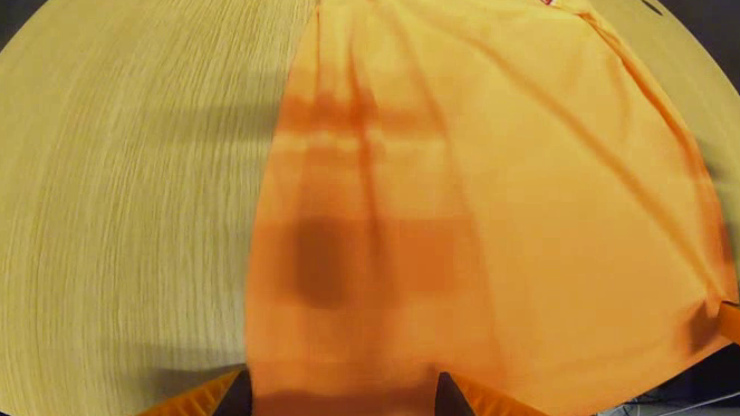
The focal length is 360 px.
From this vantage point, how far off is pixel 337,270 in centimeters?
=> 16.4 centimetres
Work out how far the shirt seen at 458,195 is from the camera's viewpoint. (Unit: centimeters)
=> 19.3 centimetres
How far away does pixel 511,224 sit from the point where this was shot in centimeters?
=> 18.7 centimetres
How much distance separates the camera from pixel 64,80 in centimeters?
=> 19.2 centimetres
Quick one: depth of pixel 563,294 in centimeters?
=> 17.4 centimetres
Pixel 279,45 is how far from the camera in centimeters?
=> 22.1 centimetres
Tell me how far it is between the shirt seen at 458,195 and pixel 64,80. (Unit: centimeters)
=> 31.6 centimetres
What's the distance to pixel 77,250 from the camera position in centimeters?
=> 14.9 centimetres
